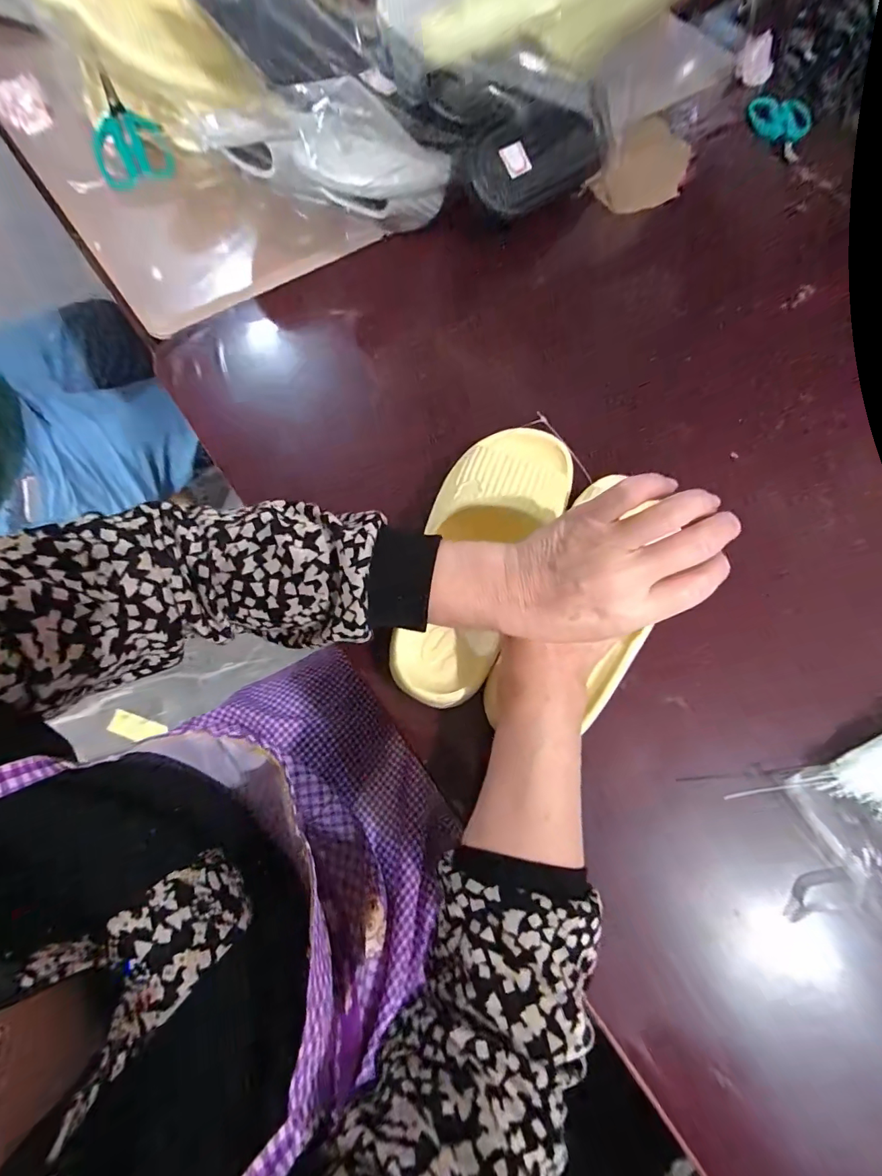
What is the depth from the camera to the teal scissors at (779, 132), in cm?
62.7
